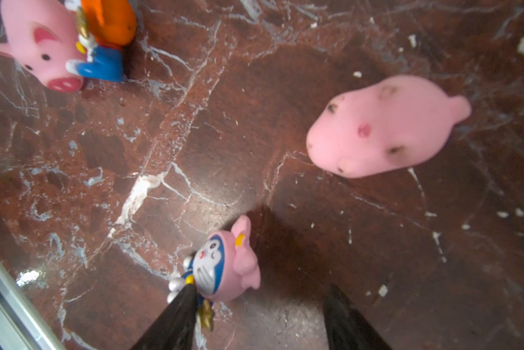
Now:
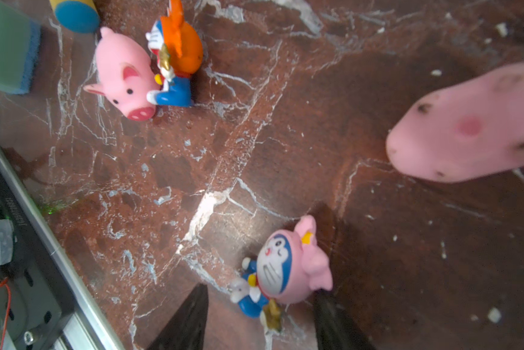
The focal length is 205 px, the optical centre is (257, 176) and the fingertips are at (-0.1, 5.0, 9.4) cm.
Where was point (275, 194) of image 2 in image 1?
[208, 180]
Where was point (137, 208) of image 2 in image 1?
[64, 189]
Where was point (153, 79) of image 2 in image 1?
[75, 46]
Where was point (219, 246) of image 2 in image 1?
[152, 230]
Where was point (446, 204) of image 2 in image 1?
[355, 196]
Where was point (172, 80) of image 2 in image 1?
[93, 50]
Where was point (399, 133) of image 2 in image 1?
[315, 129]
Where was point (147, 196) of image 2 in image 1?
[76, 176]
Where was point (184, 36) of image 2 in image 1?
[106, 1]
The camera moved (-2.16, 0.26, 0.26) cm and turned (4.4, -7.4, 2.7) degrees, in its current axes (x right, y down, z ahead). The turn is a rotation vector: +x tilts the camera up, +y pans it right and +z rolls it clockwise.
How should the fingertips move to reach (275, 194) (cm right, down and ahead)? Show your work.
Same point in image 1: (208, 180)
Lens distortion: small
Without the rotation = (208, 180) rotated by (-4.4, 7.4, -2.7) degrees = (236, 197)
Disparity in x = 236 - 275 = -39 px
Pixels from centre = 236 - 257 = -21 px
Depth = (focal length × move right - pixels from centre × move ahead) / disparity = (205 × (-2.16) - (-21) × 0.26) / (-39) = (-442.8 - (-5.46)) / (-39) = -437.34 / (-39) = 11.2 cm
Right of the camera = (x - centre x) × depth / focal length = (275 - 257) × 11.2 / 205 = 1.0 cm
Down from the camera = (y - centre y) × depth / focal length = (194 - 176) × 11.2 / 205 = 1.0 cm
From the fingertips = (right, down, depth) - fingertips = (1.0, 1.0, 11.2) - (-0.1, 5.0, 9.4) = (1.1, -4.0, 1.8) cm
Is that point where the fingertips would close? no
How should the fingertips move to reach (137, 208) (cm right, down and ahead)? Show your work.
Same point in image 1: (64, 189)
Lens distortion: small
Without the rotation = (64, 189) rotated by (-4.4, 7.4, -2.7) degrees = (108, 210)
Disparity in x = 108 - 137 = -29 px
Pixels from centre = 108 - 257 = -149 px
Depth = (focal length × move right - pixels from centre × move ahead) / disparity = (205 × (-2.16) - (-149) × 0.26) / (-29) = (-442.8 - (-38.74)) / (-29) = -404.06 / (-29) = 13.9 cm
Right of the camera ≈ -8.2 cm
Down from the camera ≈ 2.0 cm
From the fingertips = (right, down, depth) - fingertips = (-8.2, 2.0, 13.9) - (-0.1, 5.0, 9.4) = (-8.1, -3.0, 4.5) cm
Is that point where the fingertips would close? no
